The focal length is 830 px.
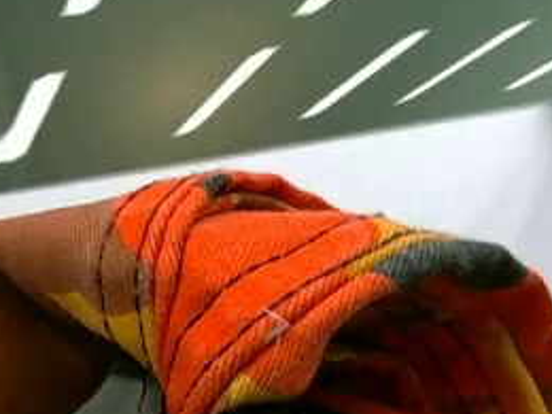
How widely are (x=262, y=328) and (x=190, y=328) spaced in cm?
1.1

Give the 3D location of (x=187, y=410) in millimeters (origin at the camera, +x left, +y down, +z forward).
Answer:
(11, 25, 100)

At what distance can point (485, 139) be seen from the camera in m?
1.021

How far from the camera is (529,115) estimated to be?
3.493ft

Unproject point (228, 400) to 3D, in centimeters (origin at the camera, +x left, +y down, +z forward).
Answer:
(0.6, 2.3, 9.9)

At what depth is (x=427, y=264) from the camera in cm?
11.1

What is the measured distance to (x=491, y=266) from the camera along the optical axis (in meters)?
0.120

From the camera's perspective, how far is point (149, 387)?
11.0 centimetres

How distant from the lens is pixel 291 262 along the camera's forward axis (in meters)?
0.109

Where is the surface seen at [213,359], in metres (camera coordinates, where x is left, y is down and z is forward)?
(0.008, 0.019, 0.100)

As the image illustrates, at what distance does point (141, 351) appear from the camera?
114 millimetres

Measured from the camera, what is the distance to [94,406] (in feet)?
0.334

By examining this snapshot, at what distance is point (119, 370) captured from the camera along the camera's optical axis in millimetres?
119
